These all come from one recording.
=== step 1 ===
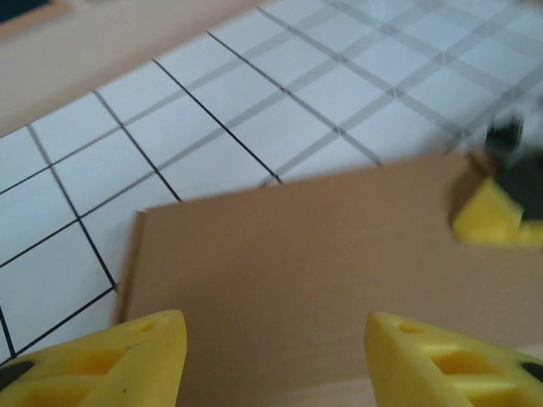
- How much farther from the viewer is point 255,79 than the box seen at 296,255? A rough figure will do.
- Approx. 220 mm
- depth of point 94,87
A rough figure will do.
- Approx. 492 mm
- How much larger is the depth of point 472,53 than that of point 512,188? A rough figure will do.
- Approx. 245 mm
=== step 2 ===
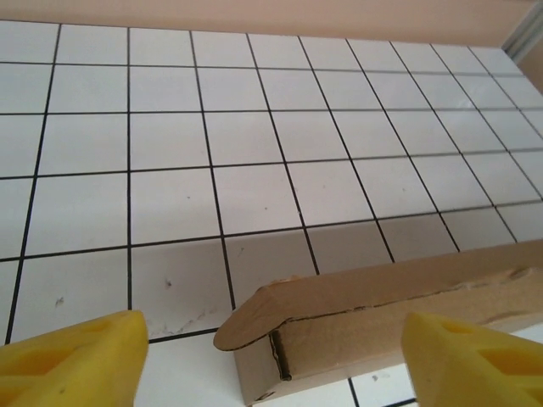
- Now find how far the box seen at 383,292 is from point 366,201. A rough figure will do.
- Approx. 278 mm
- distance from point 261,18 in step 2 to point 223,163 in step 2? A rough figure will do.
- Approx. 325 mm
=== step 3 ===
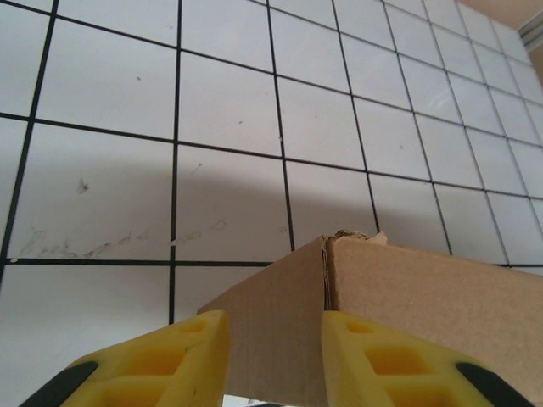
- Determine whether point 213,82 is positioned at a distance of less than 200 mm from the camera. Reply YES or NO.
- NO
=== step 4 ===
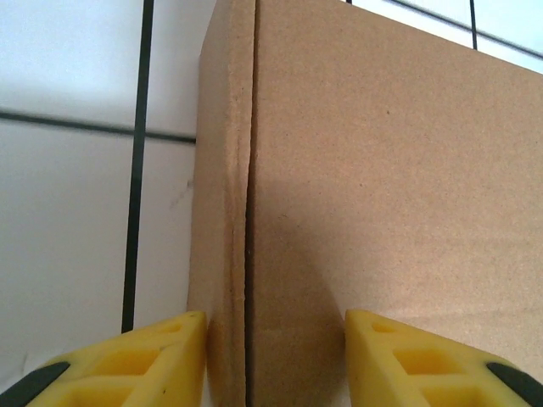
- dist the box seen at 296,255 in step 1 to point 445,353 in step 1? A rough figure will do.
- Approx. 177 mm
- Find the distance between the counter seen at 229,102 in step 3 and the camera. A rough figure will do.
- Approx. 313 mm
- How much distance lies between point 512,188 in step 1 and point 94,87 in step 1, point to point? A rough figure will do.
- Approx. 526 mm
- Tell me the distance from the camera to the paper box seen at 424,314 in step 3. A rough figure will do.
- Approx. 120 mm
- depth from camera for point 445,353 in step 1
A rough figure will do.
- Approx. 71 mm
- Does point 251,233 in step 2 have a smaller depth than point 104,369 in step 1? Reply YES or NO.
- NO
